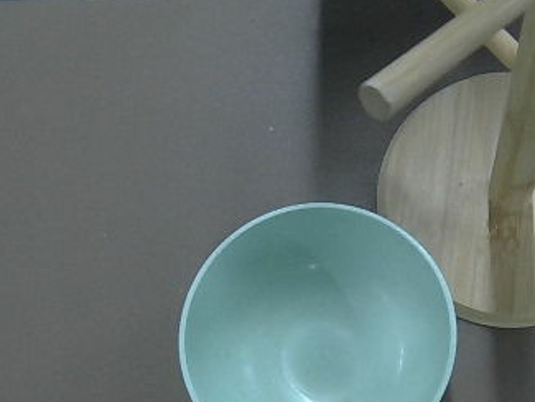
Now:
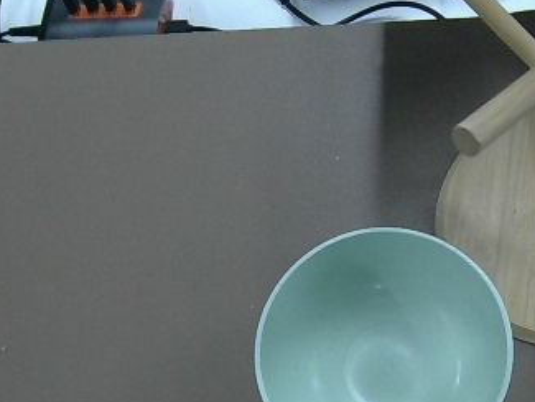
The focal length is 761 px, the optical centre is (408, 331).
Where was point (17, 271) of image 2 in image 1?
out of view
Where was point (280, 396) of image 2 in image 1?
[209, 387]
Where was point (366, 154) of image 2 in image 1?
[302, 124]
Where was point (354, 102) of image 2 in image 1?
[289, 69]
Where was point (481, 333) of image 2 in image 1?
[424, 315]
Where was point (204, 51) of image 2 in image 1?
[130, 15]
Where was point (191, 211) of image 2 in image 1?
[114, 188]
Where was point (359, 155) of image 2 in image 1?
[295, 126]
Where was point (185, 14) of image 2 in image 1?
out of view
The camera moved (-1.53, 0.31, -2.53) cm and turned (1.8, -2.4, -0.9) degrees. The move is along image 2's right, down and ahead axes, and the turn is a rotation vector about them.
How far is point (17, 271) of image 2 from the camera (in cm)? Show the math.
In image 1: out of view, so can't triangulate
Depth by eye ≈ 47.7 cm
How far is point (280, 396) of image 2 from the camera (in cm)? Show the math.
In image 1: (209, 387)
Lens distortion: small
With the camera's turn undone = (209, 387) rotated by (-1.8, 2.4, 0.9) degrees = (241, 408)
Parallax in x = 241 − 280 = -39 px
Pixels from centre = 241 − 408 = -167 px
Depth = (focal length × move right − pixels from centre × move ahead) / parallax = (761 × (-1.53) − (-167) × (-2.53)) / (-39) = (-1164.33 − 422.51) / (-39) = -1586.84 / (-39) = 40.7 cm
